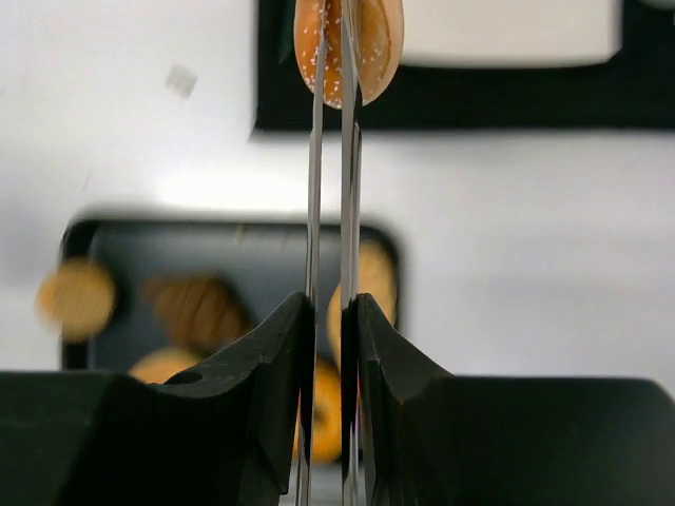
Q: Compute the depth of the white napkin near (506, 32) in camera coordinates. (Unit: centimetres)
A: 36.9 cm.
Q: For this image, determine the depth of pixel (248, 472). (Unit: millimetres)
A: 71 mm.
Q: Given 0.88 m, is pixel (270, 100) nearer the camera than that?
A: Yes.
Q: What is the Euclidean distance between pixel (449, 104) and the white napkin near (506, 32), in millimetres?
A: 81 mm.
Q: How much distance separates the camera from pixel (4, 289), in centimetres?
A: 43.8 cm.
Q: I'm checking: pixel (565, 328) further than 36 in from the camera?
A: No.
